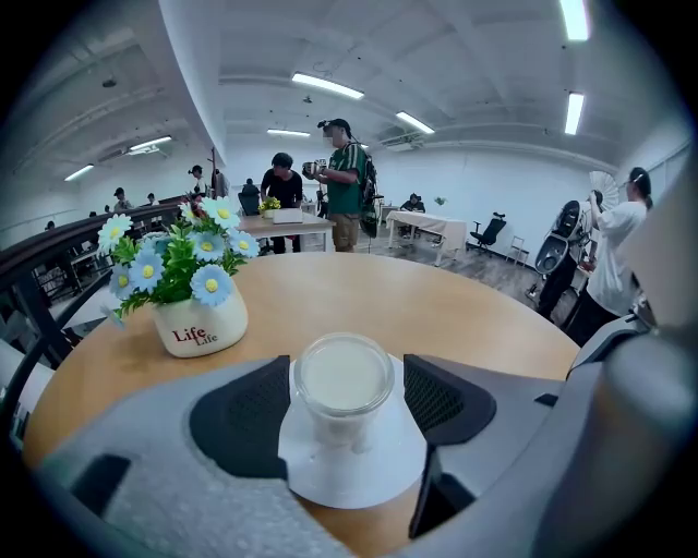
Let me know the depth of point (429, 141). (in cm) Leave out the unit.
366.9
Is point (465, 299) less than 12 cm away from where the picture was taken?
no
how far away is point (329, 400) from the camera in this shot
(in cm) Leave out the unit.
7.9
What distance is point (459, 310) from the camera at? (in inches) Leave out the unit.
10.8
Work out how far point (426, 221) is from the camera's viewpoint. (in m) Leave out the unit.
2.436
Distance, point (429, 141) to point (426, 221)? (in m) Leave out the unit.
3.438
